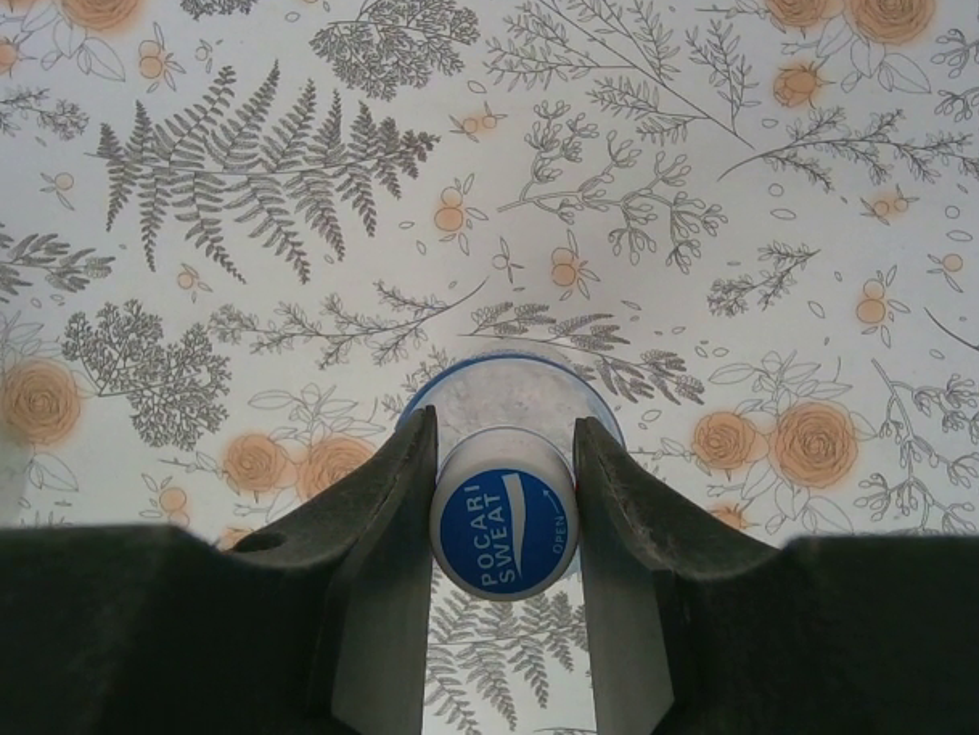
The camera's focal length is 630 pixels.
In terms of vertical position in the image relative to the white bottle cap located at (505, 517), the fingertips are further up.
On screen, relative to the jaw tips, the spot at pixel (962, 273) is higher.
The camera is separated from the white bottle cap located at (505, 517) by 12 centimetres.
